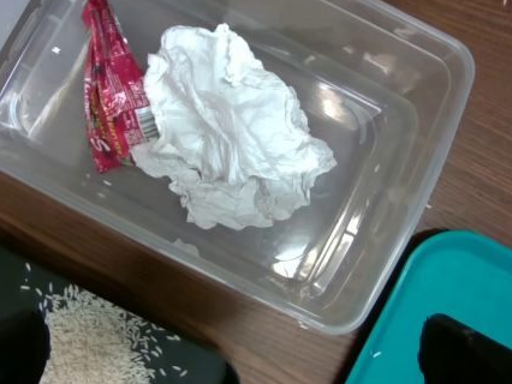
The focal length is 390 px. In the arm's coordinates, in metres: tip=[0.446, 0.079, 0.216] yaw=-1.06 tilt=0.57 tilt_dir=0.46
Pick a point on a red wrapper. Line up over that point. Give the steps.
Red wrapper: pixel (118, 112)
Where the gripper would land: (224, 276)
Offset right in the picture ≈ -0.082 m
Offset up in the picture ≈ 0.117 m
Picture right, in the arm's axes = (cos(yaw), sin(yaw)) = (cos(-1.06), sin(-1.06)) = (0.489, -0.872)
Picture up, in the arm's axes = (-sin(yaw), cos(yaw)) = (0.872, 0.489)
Move = offset right * picture right + offset up * picture up = -0.082 * (0.489, -0.872) + 0.117 * (0.872, 0.489) = (0.062, 0.129) m
Target = tip + move = (0.446, 0.079) + (0.062, 0.129) = (0.508, 0.208) m
Distance to move = sqrt(0.062^2 + 0.129^2) = 0.143 m
Lined up already (within 0.02 m)? 0.143 >= 0.02, so no
